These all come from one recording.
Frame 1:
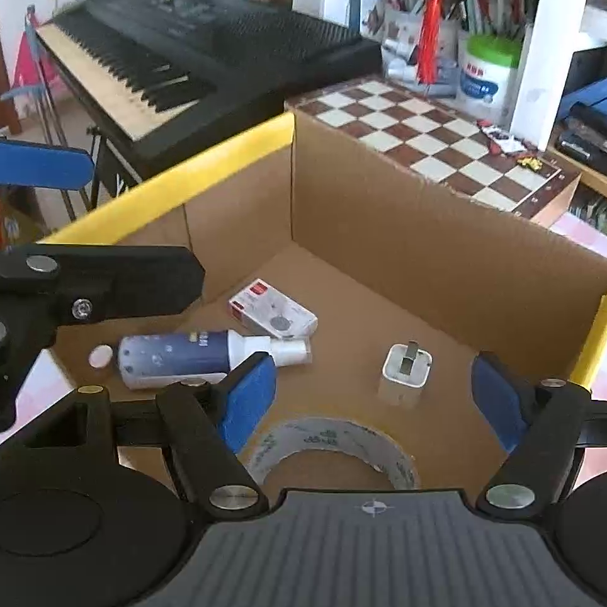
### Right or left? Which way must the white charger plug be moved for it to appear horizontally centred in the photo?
left

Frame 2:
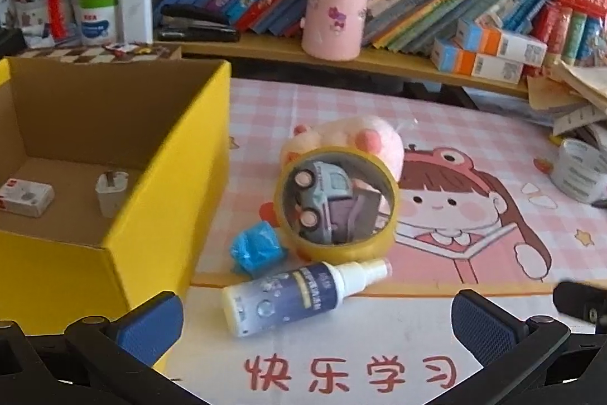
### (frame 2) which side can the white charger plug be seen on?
left

